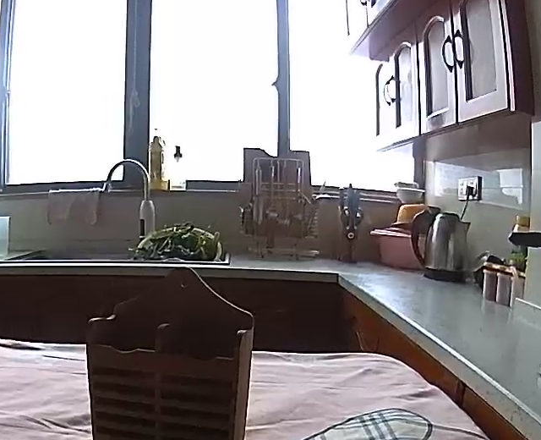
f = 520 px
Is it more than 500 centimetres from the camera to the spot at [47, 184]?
no
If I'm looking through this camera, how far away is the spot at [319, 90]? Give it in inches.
about 95.4 inches
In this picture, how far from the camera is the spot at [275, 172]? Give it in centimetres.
about 202.6 centimetres
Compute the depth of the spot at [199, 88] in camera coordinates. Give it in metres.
about 2.380 metres
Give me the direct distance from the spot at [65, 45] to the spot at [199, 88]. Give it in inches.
about 27.5 inches
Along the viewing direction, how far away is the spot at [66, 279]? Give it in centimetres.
about 157.6 centimetres
